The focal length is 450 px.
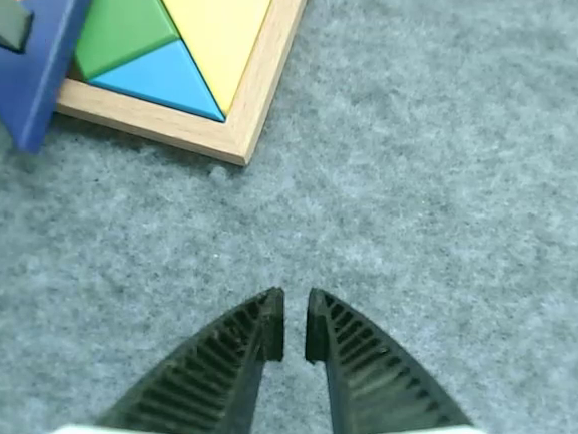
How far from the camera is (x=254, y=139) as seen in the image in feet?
0.496

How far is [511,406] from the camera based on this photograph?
0.135 metres

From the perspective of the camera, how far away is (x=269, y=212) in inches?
5.90

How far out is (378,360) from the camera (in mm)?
92

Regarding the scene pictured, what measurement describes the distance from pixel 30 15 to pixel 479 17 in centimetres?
15.2

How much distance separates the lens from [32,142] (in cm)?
14.0

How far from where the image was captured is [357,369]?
8.9 cm

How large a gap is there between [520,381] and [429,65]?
0.111m

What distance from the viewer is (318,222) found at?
0.488ft

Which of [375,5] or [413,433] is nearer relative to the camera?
[413,433]

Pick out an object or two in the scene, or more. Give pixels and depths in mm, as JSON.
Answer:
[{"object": "grey worktop", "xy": [462, 175], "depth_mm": 152}]

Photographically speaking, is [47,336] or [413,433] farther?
[47,336]

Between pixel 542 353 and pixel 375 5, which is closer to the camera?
pixel 542 353

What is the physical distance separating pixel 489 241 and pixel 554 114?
0.176 feet

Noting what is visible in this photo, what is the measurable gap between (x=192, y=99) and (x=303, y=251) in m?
0.061

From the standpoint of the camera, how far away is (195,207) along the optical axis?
15.1cm

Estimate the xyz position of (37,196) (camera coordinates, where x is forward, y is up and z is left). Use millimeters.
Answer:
(153, 7, 82)

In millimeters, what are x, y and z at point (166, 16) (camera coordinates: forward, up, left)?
(156, 68, 41)
